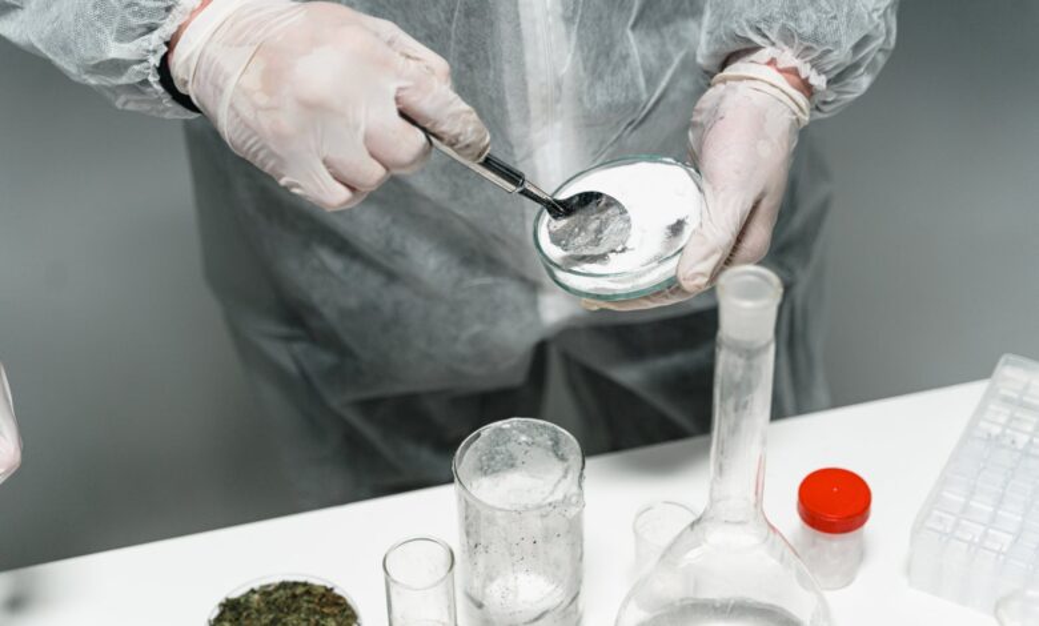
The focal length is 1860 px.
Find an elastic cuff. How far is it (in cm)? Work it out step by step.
Pixel: (767, 85)
Edge pixels: (729, 65), (810, 108)
Apparent span = sqrt((810 - 729)^2 + (108 - 65)^2) = 92 px
Physical span: about 5.8 cm
Distance = focal length * physical span / apparent span = 1860 * 5.8 / 92 = 117.3 cm
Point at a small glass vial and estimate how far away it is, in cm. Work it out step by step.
Pixel: (833, 525)
Edge pixels: (830, 588), (834, 468)
Apparent span = sqrt((834 - 830)^2 + (588 - 468)^2) = 120 px
Physical span: about 7.0 cm
Distance = focal length * physical span / apparent span = 1860 * 7.0 / 120 = 108.5 cm
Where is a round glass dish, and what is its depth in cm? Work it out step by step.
Pixel: (652, 228)
Edge pixels: (564, 289), (692, 168)
Apparent span = sqrt((692 - 564)^2 + (289 - 168)^2) = 176 px
Physical span: about 10.8 cm
Distance = focal length * physical span / apparent span = 1860 * 10.8 / 176 = 114.1 cm
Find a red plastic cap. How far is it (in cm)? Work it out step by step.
Pixel: (834, 501)
Edge pixels: (798, 496), (869, 505)
Apparent span = sqrt((869 - 798)^2 + (505 - 496)^2) = 72 px
Physical span: about 4.1 cm
Distance = focal length * physical span / apparent span = 1860 * 4.1 / 72 = 105.9 cm
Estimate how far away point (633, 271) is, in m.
1.12
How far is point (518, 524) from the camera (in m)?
1.03
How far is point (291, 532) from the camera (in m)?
1.13
